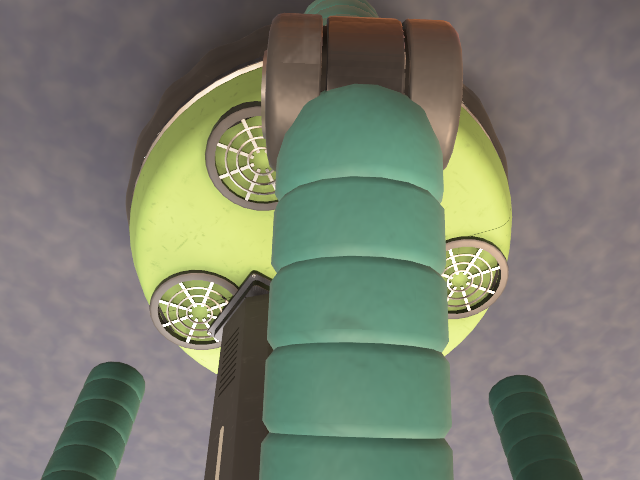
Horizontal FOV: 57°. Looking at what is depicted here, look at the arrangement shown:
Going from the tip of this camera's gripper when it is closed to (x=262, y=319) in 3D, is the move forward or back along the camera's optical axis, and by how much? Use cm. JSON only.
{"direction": "forward", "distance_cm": 61.4}

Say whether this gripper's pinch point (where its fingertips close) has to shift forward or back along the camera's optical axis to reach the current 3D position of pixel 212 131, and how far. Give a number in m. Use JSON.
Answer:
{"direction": "forward", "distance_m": 0.554}

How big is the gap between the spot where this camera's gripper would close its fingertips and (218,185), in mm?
606

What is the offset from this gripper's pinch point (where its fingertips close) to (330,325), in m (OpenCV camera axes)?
(0.000, -0.007, -0.091)

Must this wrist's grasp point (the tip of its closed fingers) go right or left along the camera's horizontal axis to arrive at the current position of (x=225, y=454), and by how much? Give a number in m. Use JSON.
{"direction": "left", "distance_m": 0.096}

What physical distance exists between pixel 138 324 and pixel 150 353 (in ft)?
0.247

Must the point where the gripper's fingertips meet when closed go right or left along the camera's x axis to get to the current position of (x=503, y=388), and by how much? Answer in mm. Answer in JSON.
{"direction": "right", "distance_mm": 43}

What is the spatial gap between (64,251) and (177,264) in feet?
1.193

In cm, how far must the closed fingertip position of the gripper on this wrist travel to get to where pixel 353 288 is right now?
9.1

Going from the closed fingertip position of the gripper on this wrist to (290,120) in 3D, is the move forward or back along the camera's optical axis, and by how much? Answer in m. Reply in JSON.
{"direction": "back", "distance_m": 0.083}

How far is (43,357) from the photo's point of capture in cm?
115.8

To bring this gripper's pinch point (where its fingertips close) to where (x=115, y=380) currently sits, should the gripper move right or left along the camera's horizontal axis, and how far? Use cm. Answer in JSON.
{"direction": "left", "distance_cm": 4.8}

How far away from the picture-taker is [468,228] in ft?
2.561

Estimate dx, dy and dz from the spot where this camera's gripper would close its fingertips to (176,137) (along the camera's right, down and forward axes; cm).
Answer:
(-17.7, -13.8, 59.1)

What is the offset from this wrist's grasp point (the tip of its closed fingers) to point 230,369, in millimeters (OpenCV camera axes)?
(-108, 142, 572)

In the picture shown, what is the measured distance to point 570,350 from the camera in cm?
123.2

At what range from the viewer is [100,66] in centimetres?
87.6

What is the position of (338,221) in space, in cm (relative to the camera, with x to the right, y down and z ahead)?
(0.1, -0.1, 4.2)

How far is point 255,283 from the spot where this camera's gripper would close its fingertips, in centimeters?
66.1

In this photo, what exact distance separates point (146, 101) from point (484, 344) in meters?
0.800
